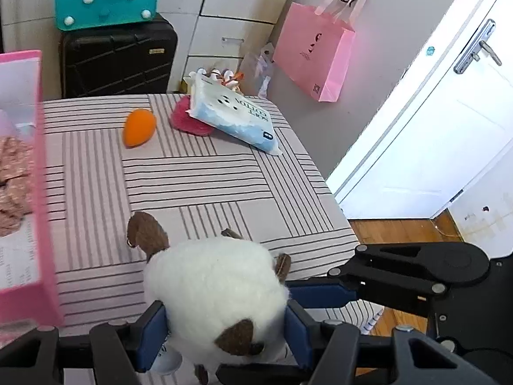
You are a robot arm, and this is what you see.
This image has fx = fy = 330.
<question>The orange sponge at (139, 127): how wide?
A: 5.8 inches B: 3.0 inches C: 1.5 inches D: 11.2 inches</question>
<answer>C</answer>
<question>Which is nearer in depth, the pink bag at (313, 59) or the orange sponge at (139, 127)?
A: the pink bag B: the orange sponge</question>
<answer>B</answer>
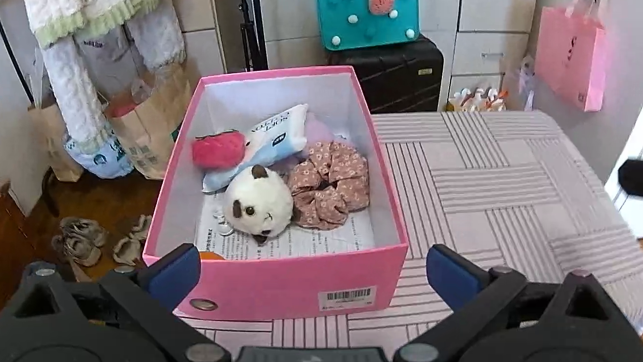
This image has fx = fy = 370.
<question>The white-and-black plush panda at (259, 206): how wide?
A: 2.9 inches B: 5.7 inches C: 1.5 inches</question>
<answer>A</answer>
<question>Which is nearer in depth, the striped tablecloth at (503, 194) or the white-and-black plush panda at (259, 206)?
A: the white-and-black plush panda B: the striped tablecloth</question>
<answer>A</answer>
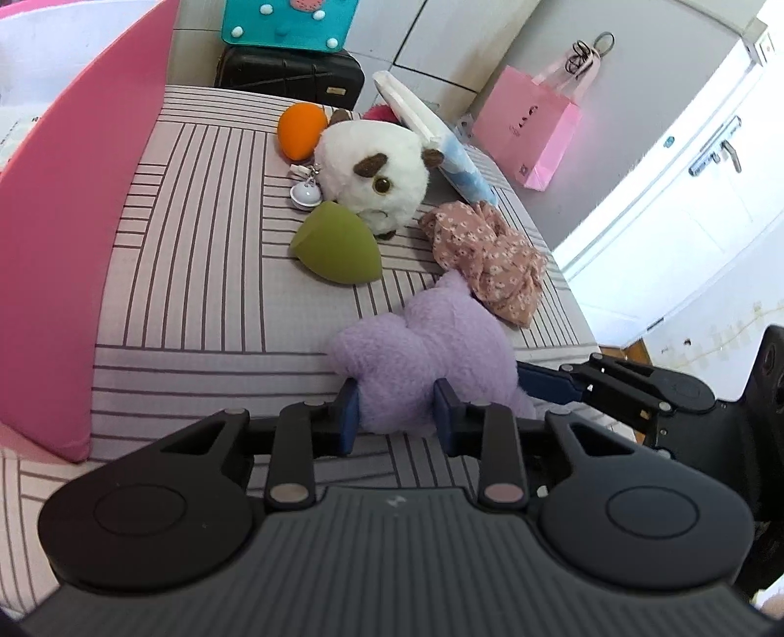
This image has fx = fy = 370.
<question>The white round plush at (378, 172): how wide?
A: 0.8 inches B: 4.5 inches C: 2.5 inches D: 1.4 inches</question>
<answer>C</answer>
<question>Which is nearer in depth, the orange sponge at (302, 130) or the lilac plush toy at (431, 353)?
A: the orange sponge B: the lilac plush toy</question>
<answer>B</answer>
